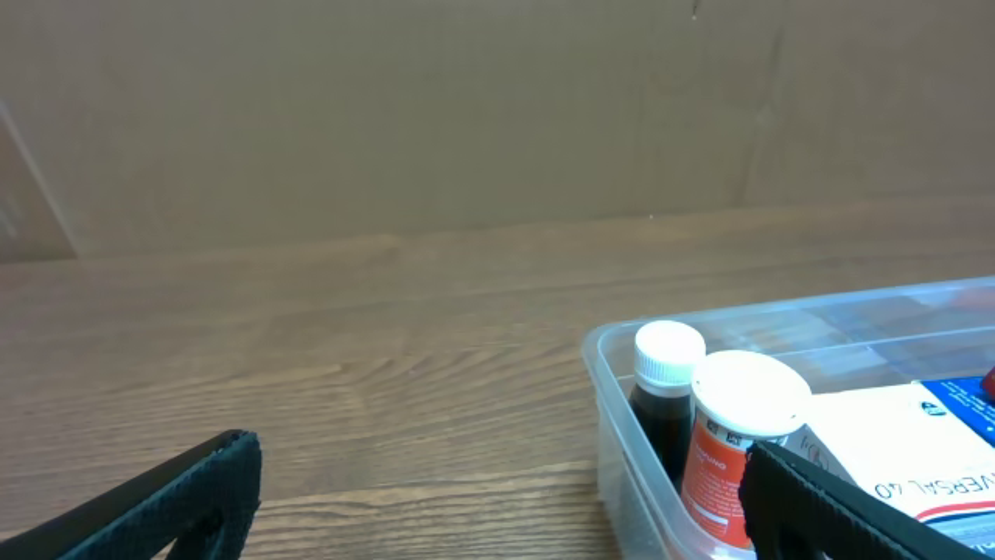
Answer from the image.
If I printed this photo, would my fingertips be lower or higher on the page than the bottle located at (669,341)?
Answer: The fingertips are lower in the photo.
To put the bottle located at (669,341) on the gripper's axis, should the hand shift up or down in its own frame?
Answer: Move down.
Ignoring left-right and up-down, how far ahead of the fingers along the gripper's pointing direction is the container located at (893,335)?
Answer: 17.2cm forward.
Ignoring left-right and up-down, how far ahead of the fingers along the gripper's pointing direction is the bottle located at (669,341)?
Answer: 11.3cm forward.
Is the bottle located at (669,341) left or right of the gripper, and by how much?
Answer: Just about 7.3cm right.
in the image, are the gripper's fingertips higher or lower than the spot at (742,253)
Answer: The gripper's fingertips are lower in the image.
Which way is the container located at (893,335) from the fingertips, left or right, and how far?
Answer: Estimate: 22.5cm right.
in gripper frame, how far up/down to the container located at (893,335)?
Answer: It's 8.1cm down in the gripper's frame.
